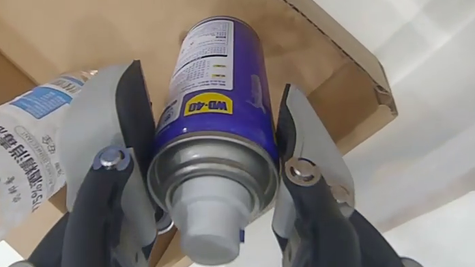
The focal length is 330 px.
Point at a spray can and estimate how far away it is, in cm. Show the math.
Pixel: (213, 173)
Edges: (157, 129), (277, 152)
Apparent size = √((277 − 157)² + (152 − 129)²) = 122 px
Physical size ≈ 4.1 cm
Distance = focal length × physical size ÷ apparent size = 330 × 4.1 ÷ 122 = 11.1 cm
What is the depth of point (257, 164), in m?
0.104
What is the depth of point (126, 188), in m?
0.091
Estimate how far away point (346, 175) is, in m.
0.097
